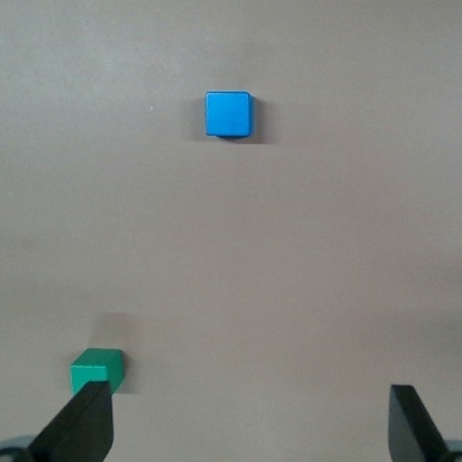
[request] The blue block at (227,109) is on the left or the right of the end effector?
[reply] left
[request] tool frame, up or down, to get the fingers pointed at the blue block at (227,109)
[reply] up
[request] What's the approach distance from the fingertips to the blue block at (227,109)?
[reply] 0.390 meters
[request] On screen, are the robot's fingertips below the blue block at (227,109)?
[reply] yes
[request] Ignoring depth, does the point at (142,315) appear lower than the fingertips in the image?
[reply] no
